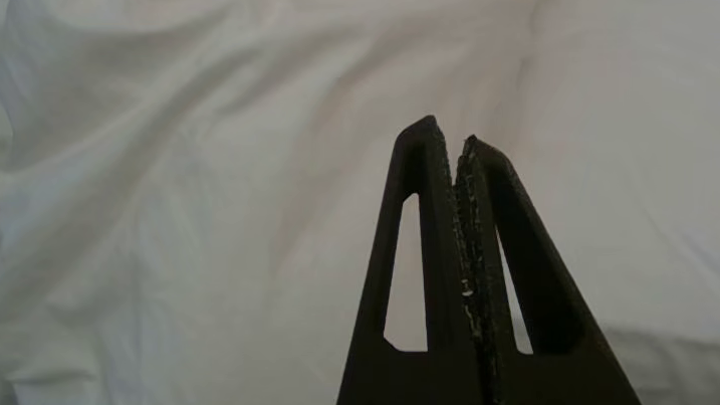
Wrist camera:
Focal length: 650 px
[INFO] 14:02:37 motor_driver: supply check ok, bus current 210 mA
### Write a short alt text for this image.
Dark gripper jaws above wrinkled pale fabric

### Checking: how far is the spot at pixel (7, 270) from the duvet at (244, 70)?
~179 millimeters

### What's the z-distance of the duvet at (244, 70) from the camera?
~383 millimeters

### Which has the lower depth value, the spot at pixel (628, 22) or the spot at pixel (329, 2)?
The spot at pixel (329, 2)

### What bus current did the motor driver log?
The motor driver logged a bus current of 210 mA.

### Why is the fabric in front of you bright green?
The fabric isn't bright green; it's white or off-white.

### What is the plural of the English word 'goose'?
Geese

### How far away does the spot at pixel (243, 376) sit from the point where this was shot?
~369 millimeters

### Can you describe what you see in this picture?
My two dark gripper fingers, with long openings in them, point out over a rumpled white cloth in dim light.

